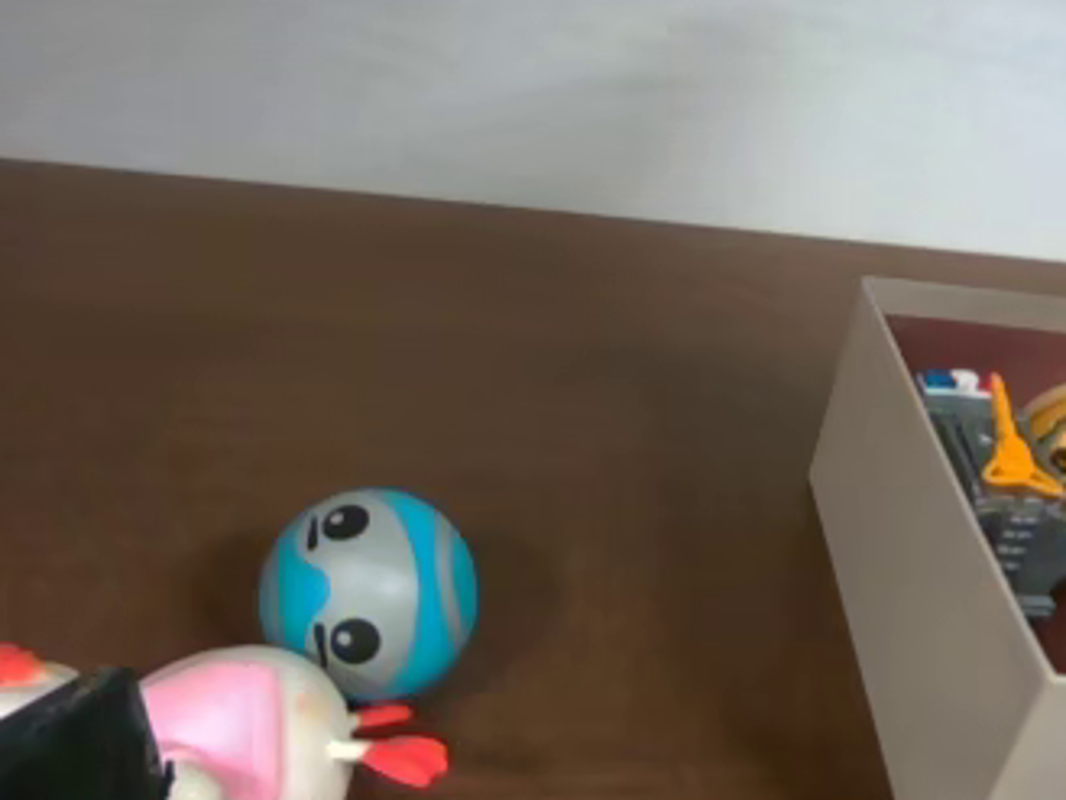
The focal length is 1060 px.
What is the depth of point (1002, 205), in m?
0.658
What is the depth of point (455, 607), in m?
0.285
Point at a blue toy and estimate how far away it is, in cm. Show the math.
Location: (367, 600)
Opposite edges: (288, 529), (458, 649)
Size in the image = √((458 − 288)² + (649 − 529)²) = 208 px
Actual size ≈ 5.5 cm
Distance from the camera = focal length × actual size ÷ size in the image = 1060 × 5.5 ÷ 208 = 28.0 cm
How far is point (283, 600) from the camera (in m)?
0.274
